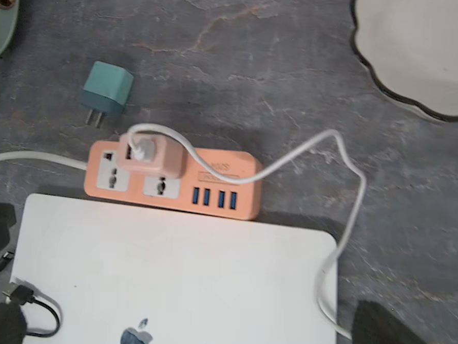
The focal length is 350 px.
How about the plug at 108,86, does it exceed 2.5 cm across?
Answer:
yes
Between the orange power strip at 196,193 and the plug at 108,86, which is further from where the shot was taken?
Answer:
plug
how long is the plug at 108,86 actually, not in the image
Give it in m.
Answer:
0.07
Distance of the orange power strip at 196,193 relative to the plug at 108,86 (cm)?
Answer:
14
